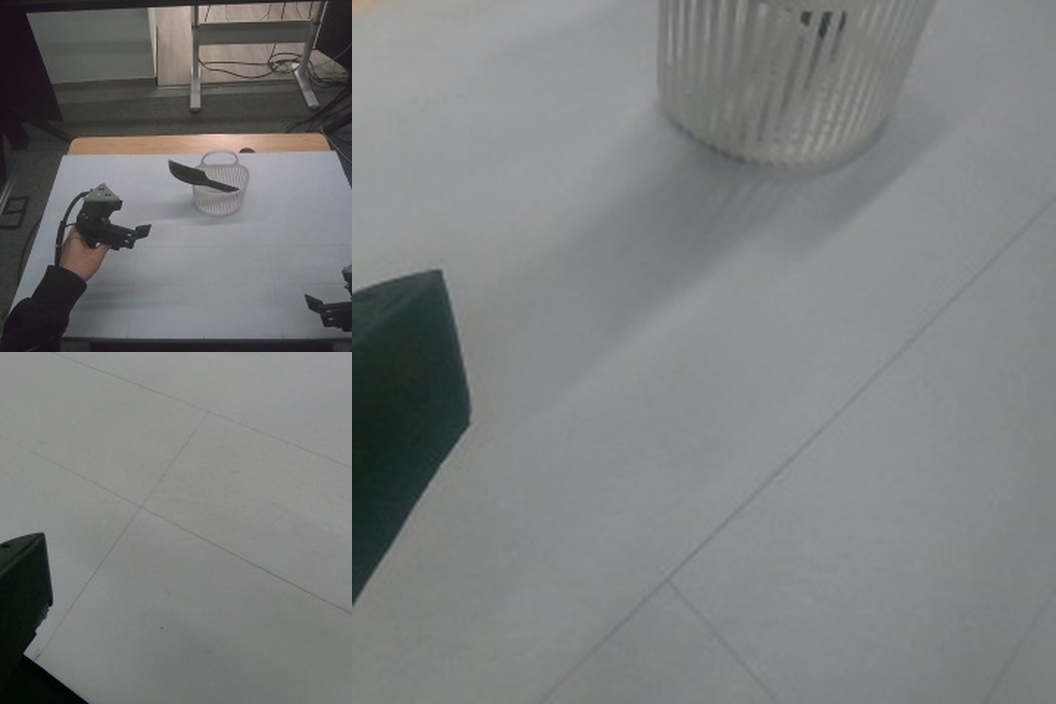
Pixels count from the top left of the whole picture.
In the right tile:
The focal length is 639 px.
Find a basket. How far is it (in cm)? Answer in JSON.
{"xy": [790, 74], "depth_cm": 24.1}
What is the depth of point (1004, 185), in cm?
30.8
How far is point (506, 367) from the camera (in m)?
0.225
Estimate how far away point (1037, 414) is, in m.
0.245
